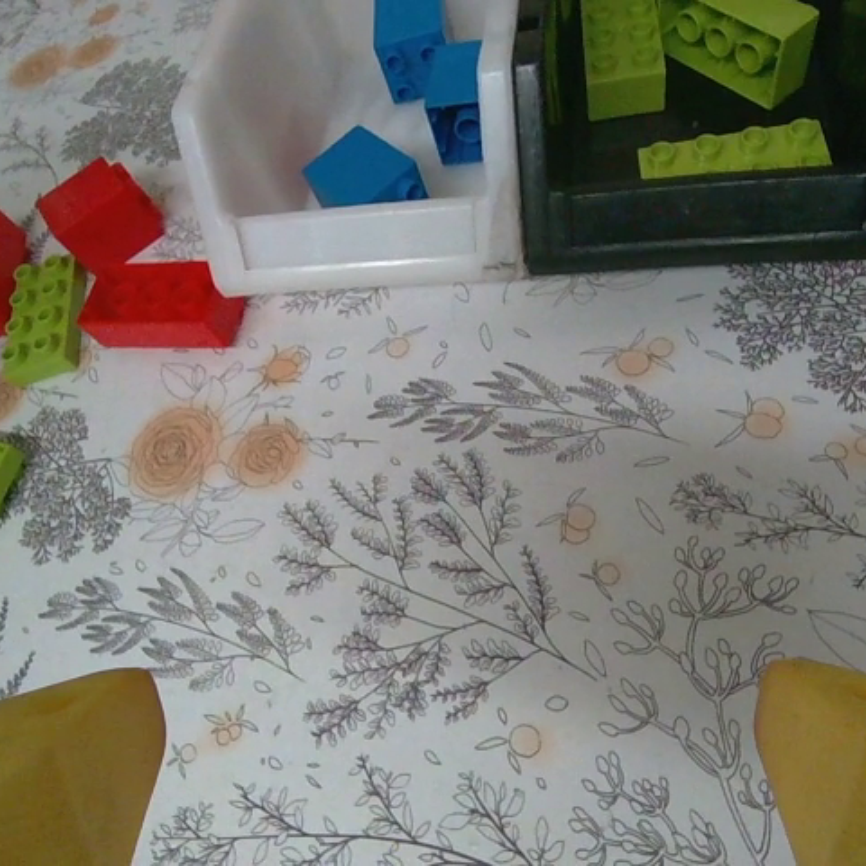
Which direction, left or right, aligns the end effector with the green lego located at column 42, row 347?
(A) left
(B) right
A
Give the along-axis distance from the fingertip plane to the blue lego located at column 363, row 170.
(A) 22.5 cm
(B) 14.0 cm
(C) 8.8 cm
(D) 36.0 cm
A
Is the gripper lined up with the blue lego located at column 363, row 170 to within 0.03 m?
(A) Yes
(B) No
B
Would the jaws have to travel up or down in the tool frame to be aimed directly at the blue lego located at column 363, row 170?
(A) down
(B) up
B
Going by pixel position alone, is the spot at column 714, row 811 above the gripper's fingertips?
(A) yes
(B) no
B
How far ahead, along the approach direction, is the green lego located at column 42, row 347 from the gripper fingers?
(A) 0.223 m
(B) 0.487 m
A
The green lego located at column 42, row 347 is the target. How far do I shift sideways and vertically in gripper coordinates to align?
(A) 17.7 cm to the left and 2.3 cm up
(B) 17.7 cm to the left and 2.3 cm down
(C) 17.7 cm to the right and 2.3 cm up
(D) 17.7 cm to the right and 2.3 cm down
B
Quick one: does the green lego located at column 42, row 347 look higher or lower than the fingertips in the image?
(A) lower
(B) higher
B
